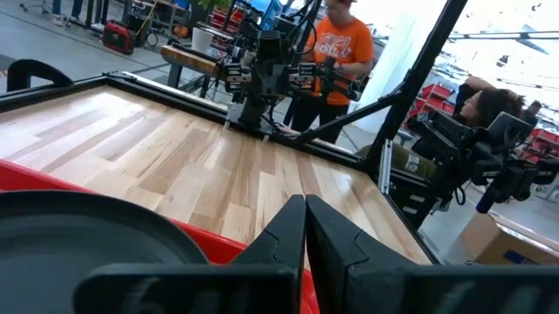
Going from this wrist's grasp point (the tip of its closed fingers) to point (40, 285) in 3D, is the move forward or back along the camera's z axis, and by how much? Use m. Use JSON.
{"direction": "forward", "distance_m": 0.108}

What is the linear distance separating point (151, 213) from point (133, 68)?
180.42 inches

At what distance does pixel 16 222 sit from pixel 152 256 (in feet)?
0.39

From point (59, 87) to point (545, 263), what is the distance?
3.32 m

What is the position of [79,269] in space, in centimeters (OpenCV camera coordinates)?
(-17.4, 9.4, 24.0)

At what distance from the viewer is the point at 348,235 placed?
0.236ft

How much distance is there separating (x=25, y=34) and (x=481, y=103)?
17.433ft

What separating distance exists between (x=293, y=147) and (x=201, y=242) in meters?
0.50

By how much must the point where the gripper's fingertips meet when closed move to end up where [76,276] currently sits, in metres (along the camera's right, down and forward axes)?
(-0.181, 0.079, 0.124)

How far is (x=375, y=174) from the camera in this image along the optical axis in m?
0.80

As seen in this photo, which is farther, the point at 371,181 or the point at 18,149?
the point at 371,181

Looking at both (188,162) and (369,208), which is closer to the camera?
(188,162)

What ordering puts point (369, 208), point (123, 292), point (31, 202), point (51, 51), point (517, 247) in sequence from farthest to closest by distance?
point (51, 51)
point (517, 247)
point (369, 208)
point (31, 202)
point (123, 292)

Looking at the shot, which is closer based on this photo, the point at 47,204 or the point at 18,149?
the point at 47,204

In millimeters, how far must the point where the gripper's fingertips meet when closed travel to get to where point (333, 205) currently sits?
459

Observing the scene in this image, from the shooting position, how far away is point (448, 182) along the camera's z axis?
2.702 feet

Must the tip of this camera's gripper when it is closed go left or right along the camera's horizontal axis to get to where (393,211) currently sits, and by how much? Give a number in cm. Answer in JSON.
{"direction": "right", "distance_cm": 24.1}

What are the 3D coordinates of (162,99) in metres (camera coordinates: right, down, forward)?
(-0.305, -0.154, 0.727)

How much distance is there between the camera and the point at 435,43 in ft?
2.21

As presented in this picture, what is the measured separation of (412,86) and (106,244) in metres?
0.72

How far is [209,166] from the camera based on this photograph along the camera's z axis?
51.8 centimetres

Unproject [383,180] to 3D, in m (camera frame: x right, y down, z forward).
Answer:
(0.264, 0.056, 0.728)

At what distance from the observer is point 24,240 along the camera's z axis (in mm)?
241

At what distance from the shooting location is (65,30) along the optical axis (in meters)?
4.64

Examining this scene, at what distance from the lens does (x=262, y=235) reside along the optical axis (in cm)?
7.2

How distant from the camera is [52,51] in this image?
11.708ft

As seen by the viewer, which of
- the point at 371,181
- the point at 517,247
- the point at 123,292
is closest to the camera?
the point at 123,292
